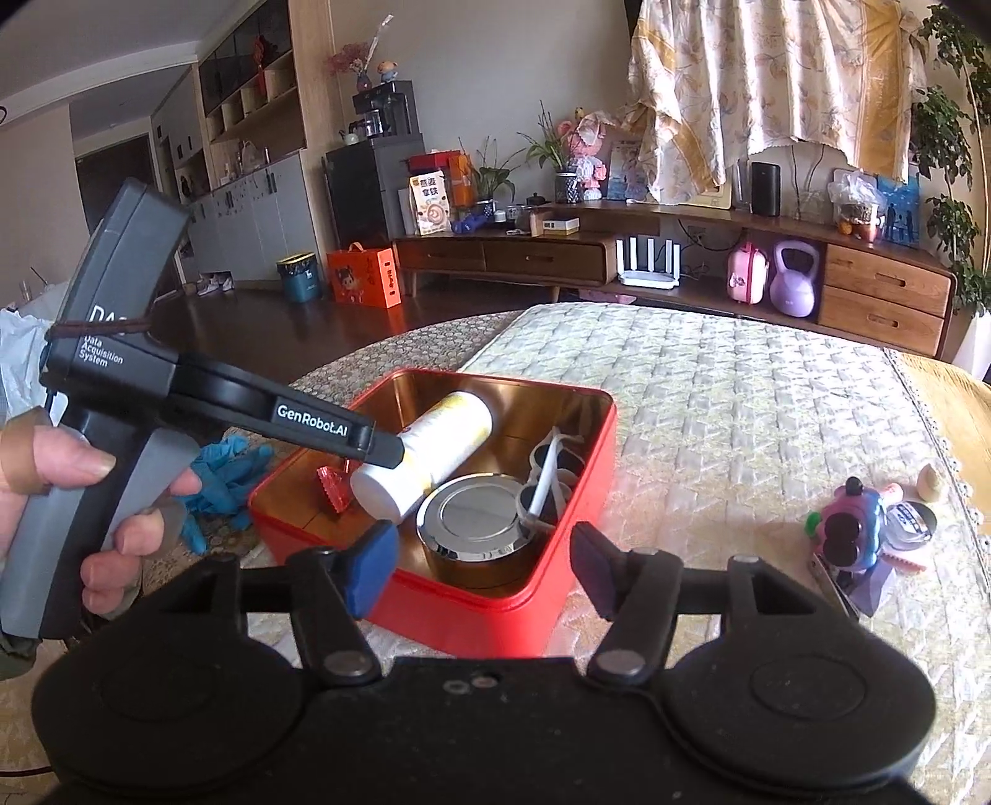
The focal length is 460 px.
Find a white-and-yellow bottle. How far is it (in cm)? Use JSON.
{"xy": [428, 456], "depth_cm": 29.8}
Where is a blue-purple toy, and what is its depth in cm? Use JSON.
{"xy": [852, 517], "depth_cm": 19.3}
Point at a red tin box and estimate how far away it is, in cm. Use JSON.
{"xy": [496, 610], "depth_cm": 17.8}
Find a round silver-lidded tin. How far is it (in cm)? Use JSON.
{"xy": [474, 514], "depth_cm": 26.5}
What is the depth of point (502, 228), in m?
1.957
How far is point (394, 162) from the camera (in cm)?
211.4
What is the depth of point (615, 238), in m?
1.678
